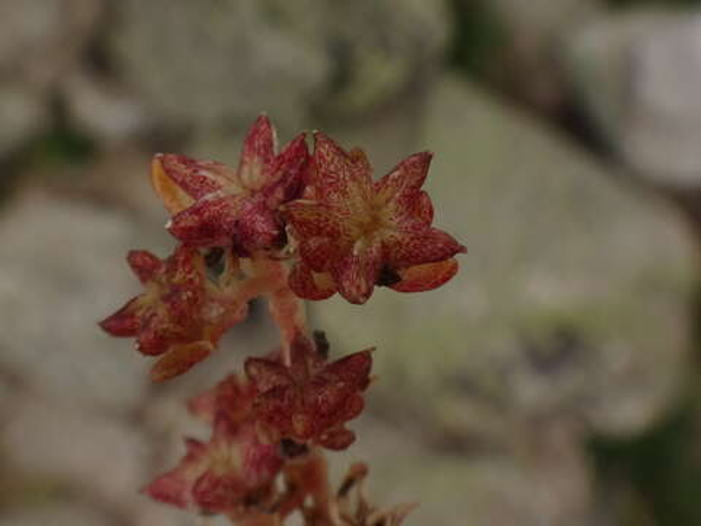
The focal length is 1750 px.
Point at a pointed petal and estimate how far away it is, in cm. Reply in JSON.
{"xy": [199, 176], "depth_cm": 10.5}
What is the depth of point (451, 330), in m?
0.297
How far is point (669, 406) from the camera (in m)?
0.314
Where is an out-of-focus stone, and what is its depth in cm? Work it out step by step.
Pixel: (527, 290)
Endpoints: (487, 97), (548, 418)
Size in the image = √((548 - 487)² + (418 - 97)²) = 327 px
Physical size ≈ 5.6 cm
Distance from the camera = focal length × physical size / size in the image = 1750 × 5.6 / 327 = 30.0 cm
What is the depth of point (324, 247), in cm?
10.0
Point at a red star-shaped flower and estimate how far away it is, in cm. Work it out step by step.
Pixel: (367, 228)
Endpoints: (295, 200), (456, 269)
Size in the image = √((456 - 295)² + (269 - 200)²) = 175 px
Physical size ≈ 1.0 cm
Distance from the camera = focal length × physical size / size in the image = 1750 × 1.0 / 175 = 10.0 cm
